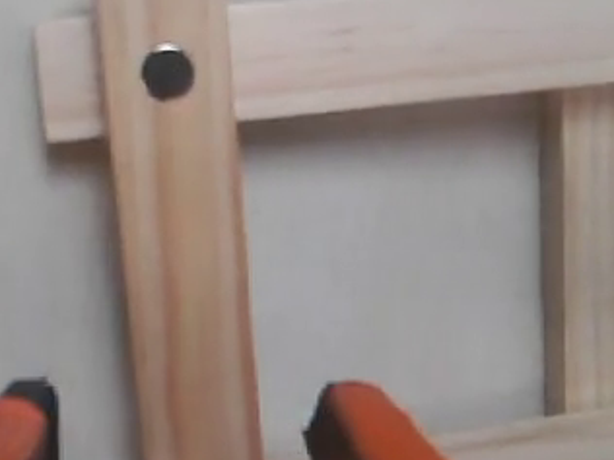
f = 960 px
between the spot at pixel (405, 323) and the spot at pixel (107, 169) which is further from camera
The spot at pixel (405, 323)
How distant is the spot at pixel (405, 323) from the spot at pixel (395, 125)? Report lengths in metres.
0.034 m
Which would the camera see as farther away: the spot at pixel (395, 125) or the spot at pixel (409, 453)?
The spot at pixel (395, 125)
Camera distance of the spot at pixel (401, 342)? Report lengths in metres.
0.165 m
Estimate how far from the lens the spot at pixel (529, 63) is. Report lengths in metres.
0.147 m
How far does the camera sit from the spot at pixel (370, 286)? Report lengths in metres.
0.161 m
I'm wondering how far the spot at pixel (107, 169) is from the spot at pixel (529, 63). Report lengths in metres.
0.065 m
